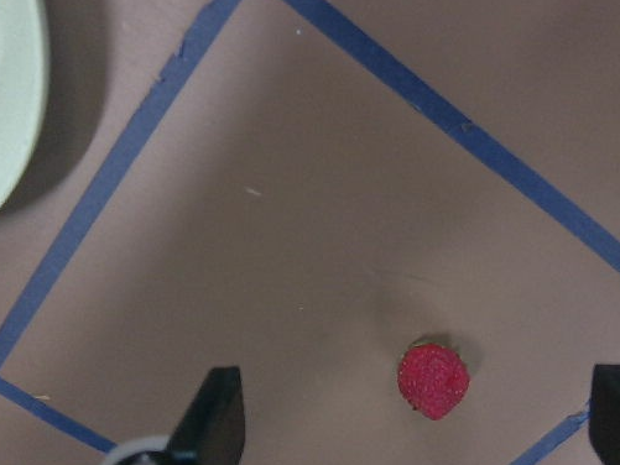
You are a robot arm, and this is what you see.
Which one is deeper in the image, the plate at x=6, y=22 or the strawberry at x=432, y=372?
the strawberry
